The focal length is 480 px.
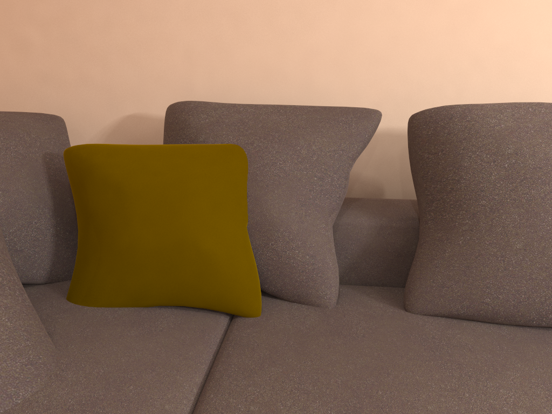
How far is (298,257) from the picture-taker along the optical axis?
4.47 ft

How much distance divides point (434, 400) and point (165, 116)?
128cm

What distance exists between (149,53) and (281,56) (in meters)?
0.52

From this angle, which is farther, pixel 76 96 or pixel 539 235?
pixel 76 96

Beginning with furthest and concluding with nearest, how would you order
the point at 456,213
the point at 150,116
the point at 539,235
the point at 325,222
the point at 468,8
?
the point at 150,116, the point at 468,8, the point at 325,222, the point at 456,213, the point at 539,235

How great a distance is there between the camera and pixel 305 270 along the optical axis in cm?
136

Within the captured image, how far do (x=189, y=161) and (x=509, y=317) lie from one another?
3.14 feet

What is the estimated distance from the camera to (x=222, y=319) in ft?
4.31

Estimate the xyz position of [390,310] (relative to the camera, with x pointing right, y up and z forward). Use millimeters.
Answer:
(319, -289, 1337)

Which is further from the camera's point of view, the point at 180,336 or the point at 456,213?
the point at 456,213

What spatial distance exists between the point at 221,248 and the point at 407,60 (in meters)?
1.03

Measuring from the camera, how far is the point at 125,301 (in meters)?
1.30

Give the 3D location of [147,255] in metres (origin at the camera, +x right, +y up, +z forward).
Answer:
(-0.34, -0.13, 1.27)

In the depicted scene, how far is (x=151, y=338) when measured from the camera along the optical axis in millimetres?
1169

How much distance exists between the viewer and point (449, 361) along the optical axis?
107 centimetres

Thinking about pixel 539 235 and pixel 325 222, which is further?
pixel 325 222

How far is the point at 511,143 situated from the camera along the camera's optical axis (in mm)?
1249

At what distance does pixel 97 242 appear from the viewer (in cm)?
132

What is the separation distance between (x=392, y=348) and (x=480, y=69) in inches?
45.3

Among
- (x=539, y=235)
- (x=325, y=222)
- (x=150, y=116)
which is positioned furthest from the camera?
(x=150, y=116)

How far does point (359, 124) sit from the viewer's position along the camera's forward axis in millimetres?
1498

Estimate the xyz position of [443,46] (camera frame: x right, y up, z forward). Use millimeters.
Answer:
(611, 587, 1745)

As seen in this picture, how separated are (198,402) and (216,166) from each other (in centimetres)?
65
